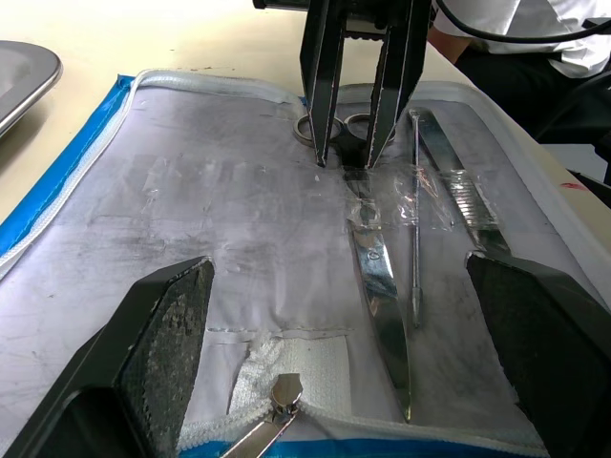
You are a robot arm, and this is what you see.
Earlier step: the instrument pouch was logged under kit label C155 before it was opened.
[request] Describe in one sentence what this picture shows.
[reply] Black robot grippers are positioned around an open zippered pouch on a table, which holds several shiny metal instruments under a clear plastic strap.
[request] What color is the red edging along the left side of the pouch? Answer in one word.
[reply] Blue
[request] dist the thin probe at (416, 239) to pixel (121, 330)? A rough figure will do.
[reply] approx. 0.09 metres
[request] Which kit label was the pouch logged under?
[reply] The pouch was logged under kit label C155.
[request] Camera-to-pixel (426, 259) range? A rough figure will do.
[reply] approx. 0.12 metres
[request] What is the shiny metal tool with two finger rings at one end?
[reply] A pair of scissors
